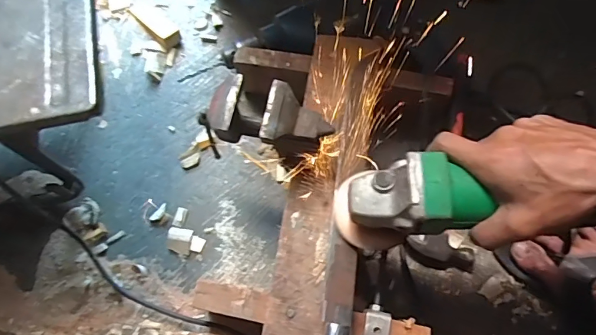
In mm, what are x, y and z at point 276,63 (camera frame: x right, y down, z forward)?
(-27, -133, 547)

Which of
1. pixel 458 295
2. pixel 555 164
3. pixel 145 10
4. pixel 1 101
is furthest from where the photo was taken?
pixel 145 10

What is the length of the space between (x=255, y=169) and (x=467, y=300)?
1.035ft

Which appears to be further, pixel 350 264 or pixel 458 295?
pixel 458 295

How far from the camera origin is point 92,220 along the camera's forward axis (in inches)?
21.97

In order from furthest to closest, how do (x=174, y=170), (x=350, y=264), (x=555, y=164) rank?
(x=174, y=170), (x=350, y=264), (x=555, y=164)

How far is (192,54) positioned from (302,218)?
340 mm

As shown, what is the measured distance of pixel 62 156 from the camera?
1.925ft

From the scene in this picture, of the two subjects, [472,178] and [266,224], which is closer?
[472,178]

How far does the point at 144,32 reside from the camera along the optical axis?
2.139ft

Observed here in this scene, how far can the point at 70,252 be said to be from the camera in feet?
1.78

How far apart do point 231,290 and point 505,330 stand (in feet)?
1.08

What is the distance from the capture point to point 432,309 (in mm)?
522

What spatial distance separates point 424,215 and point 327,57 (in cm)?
24.3

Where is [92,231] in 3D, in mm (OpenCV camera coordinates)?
(-265, 82, 553)

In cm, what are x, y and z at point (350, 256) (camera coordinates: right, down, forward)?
(5.2, 8.9, 42.7)

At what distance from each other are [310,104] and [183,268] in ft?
0.86

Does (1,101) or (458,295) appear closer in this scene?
(1,101)

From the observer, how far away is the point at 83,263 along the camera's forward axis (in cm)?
53.8

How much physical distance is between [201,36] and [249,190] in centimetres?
25.7

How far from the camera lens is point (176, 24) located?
654mm

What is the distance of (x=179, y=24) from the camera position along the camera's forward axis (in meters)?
0.66

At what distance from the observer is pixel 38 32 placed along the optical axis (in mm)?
372
